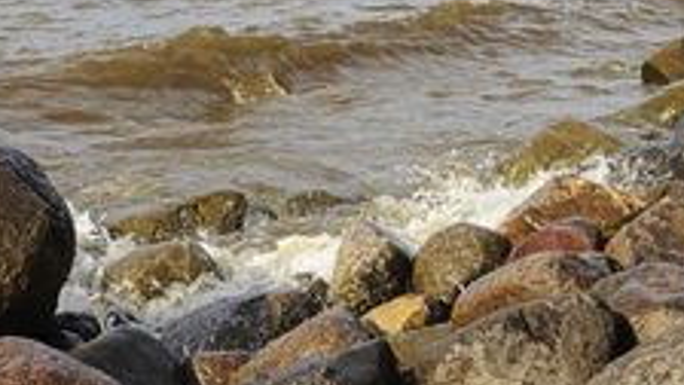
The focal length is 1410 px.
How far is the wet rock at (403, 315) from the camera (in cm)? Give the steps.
Edge pixels: (369, 325), (440, 302)
Real size ~ 35.4 cm
Apparent size = sqrt((440 - 369)**2 + (325 - 302)**2) = 75 px
Depth = focal length * real size / apparent size = 1410 * 35.4 / 75 = 665.5 cm
